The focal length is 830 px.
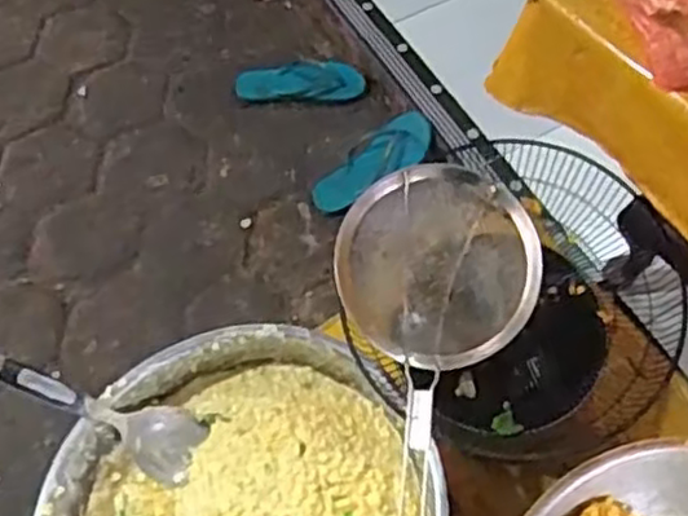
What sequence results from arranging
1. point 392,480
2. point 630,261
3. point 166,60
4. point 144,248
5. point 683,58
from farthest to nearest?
point 166,60 > point 144,248 > point 630,261 > point 392,480 > point 683,58

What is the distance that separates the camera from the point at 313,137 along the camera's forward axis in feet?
5.353

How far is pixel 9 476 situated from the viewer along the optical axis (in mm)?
1329

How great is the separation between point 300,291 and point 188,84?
53.3cm

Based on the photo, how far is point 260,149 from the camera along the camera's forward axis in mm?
1636

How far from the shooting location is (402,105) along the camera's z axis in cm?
164.2

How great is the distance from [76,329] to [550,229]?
81.3 cm

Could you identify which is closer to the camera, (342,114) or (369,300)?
(369,300)

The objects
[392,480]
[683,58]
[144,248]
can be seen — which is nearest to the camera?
[683,58]

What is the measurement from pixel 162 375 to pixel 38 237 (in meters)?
0.766

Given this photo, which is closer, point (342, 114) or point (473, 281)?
point (473, 281)

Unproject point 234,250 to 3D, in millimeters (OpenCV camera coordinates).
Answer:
(-196, -16, 1532)

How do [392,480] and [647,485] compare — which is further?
[392,480]

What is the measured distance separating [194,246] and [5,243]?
343mm

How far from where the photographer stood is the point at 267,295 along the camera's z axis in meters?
1.480

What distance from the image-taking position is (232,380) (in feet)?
3.127

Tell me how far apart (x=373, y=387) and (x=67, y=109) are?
1.059 metres

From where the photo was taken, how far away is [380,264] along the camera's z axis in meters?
0.902

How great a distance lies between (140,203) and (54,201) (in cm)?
16.7

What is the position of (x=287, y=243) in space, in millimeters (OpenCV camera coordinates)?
(-102, -28, 1540)

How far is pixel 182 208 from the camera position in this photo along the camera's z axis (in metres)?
1.567

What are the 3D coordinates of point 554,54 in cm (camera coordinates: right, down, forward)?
(21.9, -21.2, 84.5)

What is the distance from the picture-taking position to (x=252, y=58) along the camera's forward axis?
179.5 centimetres
